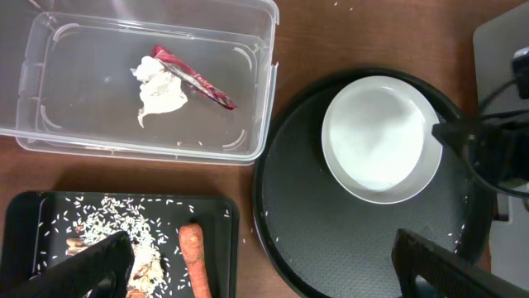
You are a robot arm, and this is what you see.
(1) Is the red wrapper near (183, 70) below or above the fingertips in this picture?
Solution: In the picture, the red wrapper near (183, 70) is above the fingertips.
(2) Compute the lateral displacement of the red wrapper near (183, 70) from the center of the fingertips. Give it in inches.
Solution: Probably 4.2 inches left.
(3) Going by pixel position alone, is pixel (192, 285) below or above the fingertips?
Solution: Pixel (192, 285) appears below the fingertips in the picture.
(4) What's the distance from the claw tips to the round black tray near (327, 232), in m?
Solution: 0.318 metres.
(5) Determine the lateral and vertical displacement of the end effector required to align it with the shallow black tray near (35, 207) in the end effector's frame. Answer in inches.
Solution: Move the gripper 11.5 inches left and 5.6 inches down.
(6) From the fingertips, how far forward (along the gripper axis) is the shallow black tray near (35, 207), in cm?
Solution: Close to 19.9 centimetres.
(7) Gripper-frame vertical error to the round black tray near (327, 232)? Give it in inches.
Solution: For the arm to point straight at the round black tray near (327, 232), its up/down shift in gripper coordinates is 8.1 inches down.
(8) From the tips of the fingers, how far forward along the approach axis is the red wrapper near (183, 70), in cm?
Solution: 29.1 centimetres more.
